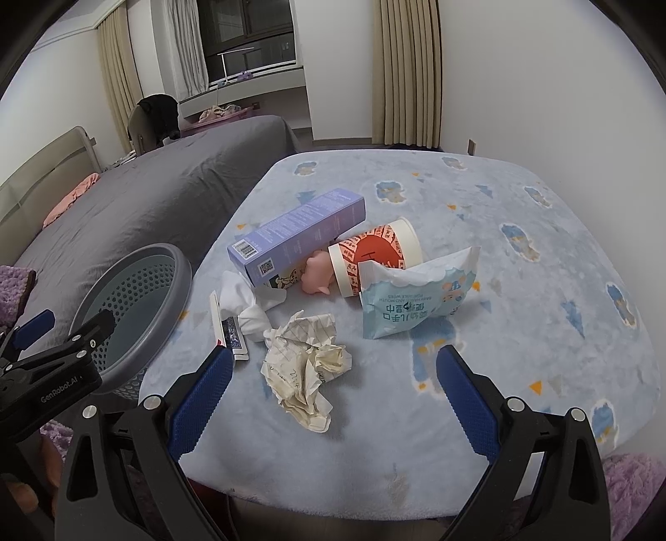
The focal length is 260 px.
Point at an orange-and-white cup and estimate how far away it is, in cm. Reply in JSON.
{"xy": [391, 245], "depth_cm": 22.4}
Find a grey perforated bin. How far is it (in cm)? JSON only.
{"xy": [144, 290], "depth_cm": 39.6}
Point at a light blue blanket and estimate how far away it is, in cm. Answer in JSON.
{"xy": [549, 322], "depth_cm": 21.0}
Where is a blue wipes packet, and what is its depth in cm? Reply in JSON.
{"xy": [396, 297], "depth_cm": 20.1}
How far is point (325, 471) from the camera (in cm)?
15.3
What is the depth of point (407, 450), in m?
0.158
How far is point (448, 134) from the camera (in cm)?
146.1
